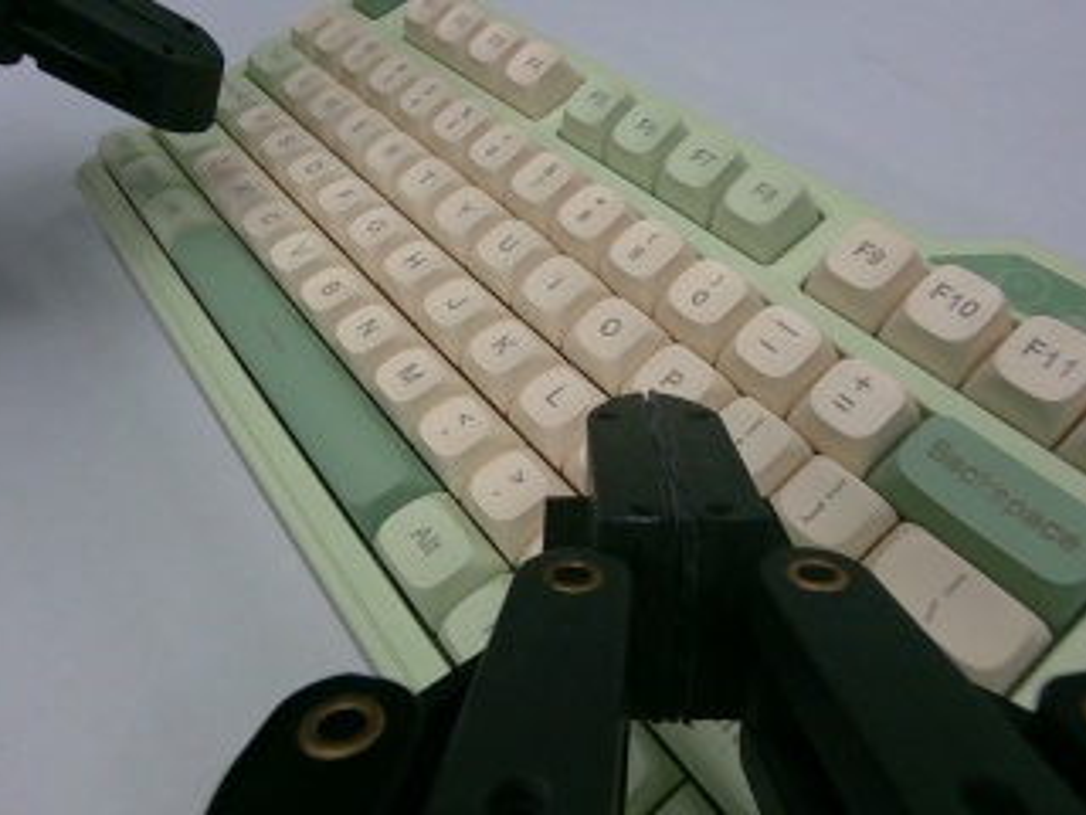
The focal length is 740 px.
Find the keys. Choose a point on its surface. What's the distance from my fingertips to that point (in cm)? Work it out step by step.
Where the fingertips would meet: at (640, 450), depth ≈ 11.2 cm
Keys: at (544, 290), depth ≈ 16.5 cm
Forward = object depth - fingertip depth = 16.5 - 11.2 = 5.3 cm
Right of the fingertips ≈ -1.7 cm
Down from the fingertips ≈ -3.3 cm
Straight-line distance = √(forward² + right² + down²) = √(5.3² + (-1.7)² + (-3.3)²) = 6.5 cm
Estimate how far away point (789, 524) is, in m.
0.126
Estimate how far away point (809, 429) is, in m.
0.136
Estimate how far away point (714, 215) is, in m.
0.168
